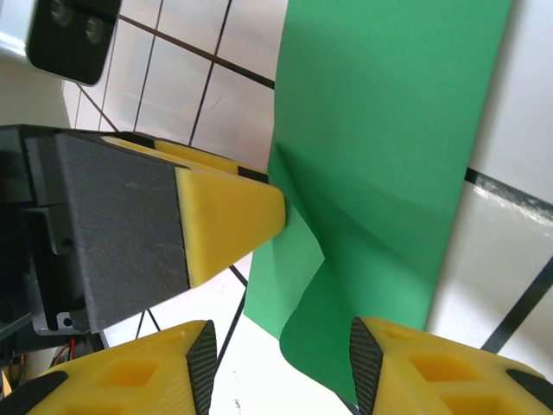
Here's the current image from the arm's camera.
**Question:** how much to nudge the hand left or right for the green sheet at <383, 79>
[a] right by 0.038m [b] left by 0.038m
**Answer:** a

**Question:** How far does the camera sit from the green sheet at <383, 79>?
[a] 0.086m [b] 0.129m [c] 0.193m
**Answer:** b

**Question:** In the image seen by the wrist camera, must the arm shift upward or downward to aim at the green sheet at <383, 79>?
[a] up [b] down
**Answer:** a

